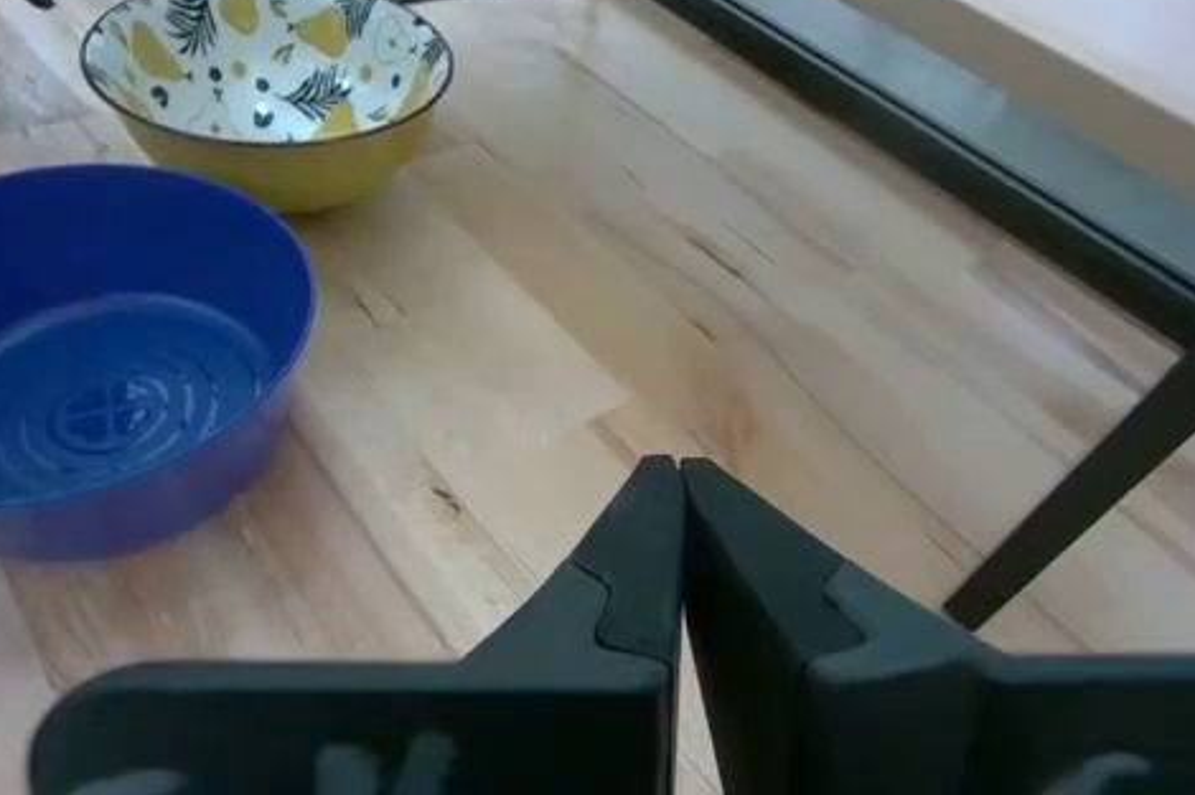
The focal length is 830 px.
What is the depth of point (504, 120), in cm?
38.3
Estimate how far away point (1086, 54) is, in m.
0.161
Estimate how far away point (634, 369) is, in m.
0.286
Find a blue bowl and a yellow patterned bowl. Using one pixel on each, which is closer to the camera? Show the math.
Blue bowl: pixel (44, 336), depth ≈ 24.9 cm
Yellow patterned bowl: pixel (270, 74), depth ≈ 33.3 cm
Depths: 24.9 < 33.3
Closer to the camera: blue bowl
